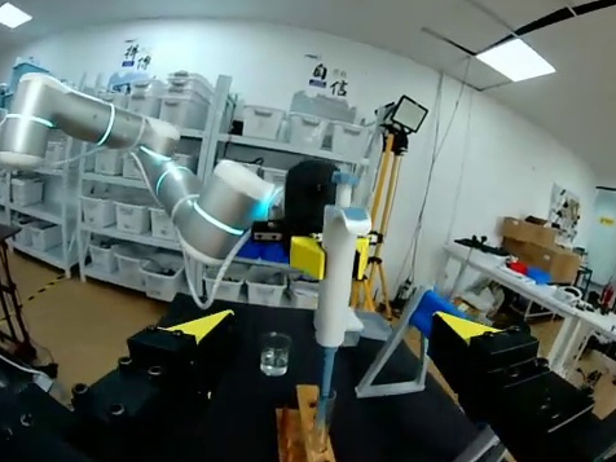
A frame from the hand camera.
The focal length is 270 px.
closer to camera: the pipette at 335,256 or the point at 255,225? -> the pipette at 335,256
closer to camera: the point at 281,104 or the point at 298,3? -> the point at 298,3
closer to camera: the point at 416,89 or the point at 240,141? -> the point at 240,141
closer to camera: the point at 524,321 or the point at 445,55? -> the point at 445,55
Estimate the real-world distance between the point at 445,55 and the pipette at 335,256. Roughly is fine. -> ~9 feet
